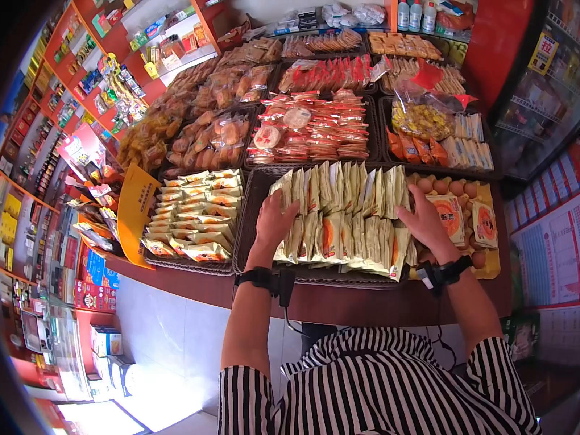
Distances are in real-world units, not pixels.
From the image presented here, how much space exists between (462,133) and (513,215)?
1.174 metres

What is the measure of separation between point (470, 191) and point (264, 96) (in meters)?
0.782

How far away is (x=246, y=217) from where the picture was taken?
55.2 cm

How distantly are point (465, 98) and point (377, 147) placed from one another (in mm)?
359

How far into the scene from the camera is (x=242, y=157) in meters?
0.652

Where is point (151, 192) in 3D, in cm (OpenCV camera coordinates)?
(-49.7, -8.8, 67.5)

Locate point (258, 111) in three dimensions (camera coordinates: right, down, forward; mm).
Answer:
(-122, -378, 731)

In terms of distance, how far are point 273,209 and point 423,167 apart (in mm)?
401

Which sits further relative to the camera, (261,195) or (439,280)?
(261,195)

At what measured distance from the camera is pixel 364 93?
2.063 feet

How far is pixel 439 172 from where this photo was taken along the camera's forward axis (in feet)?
1.614

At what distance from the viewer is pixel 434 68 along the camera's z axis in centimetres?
46.3

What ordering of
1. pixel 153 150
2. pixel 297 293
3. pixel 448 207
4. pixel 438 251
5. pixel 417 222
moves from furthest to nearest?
1. pixel 153 150
2. pixel 297 293
3. pixel 448 207
4. pixel 417 222
5. pixel 438 251

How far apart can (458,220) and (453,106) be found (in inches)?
15.19

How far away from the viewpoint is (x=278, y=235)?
41.7 cm

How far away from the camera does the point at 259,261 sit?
0.375 metres

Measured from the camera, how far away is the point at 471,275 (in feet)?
0.860

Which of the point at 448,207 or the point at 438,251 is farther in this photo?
the point at 448,207

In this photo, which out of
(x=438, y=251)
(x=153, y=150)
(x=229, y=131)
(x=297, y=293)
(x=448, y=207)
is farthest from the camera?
(x=153, y=150)

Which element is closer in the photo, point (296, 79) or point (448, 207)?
point (448, 207)

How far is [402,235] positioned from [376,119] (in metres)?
0.384

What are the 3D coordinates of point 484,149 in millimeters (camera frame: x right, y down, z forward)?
(604, -228, 478)

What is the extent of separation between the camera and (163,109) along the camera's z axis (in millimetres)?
866
